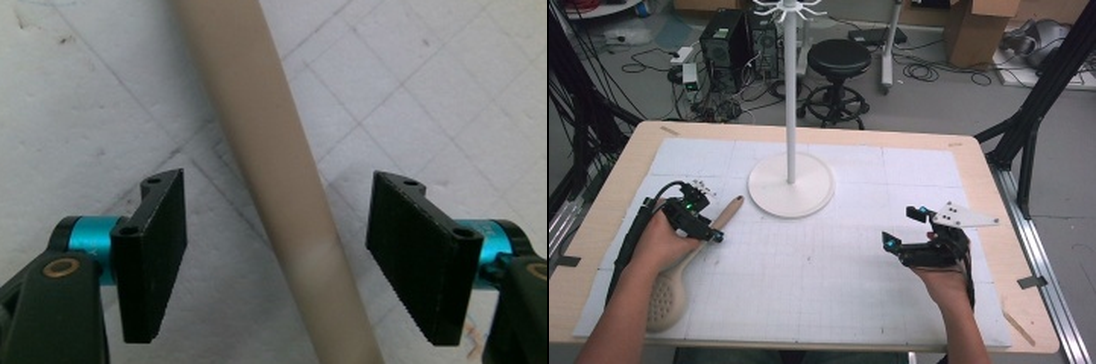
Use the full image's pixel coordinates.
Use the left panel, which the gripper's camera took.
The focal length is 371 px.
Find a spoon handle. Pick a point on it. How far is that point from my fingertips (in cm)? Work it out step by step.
Where the fingertips would meet: at (273, 204), depth ≈ 11.4 cm
Spoon handle: at (281, 170), depth ≈ 7.9 cm
Ahead = object depth − fingertip depth = 7.9 − 11.4 = -3.5 cm
Right of the fingertips ≈ -0.1 cm
Down from the fingertips ≈ -0.9 cm
Total distance = √(ahead² + right² + down²) = √((-3.5)² + (-0.1)² + (-0.9)²) = 3.6 cm
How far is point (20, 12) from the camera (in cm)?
11.2
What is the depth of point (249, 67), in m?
0.08
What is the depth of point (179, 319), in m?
0.11
